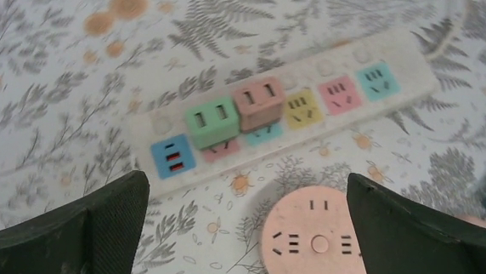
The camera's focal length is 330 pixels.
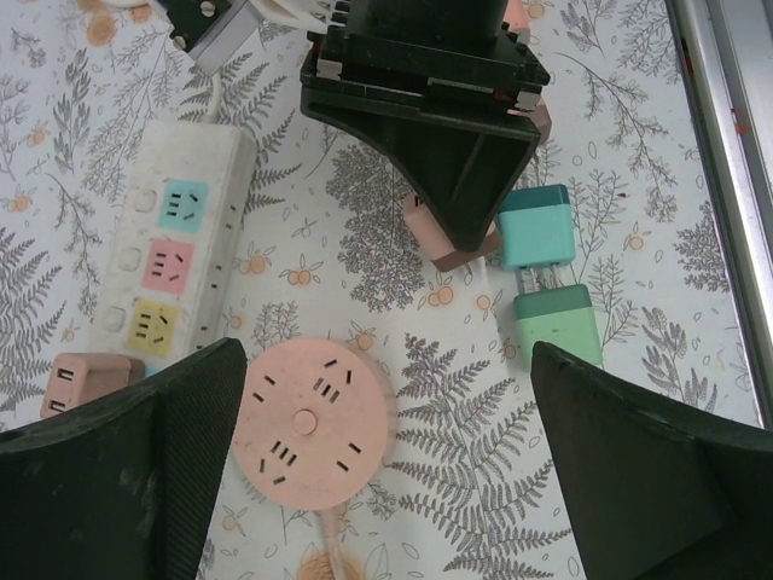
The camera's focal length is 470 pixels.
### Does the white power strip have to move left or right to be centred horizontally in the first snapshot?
left

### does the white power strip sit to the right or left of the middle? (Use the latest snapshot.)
left

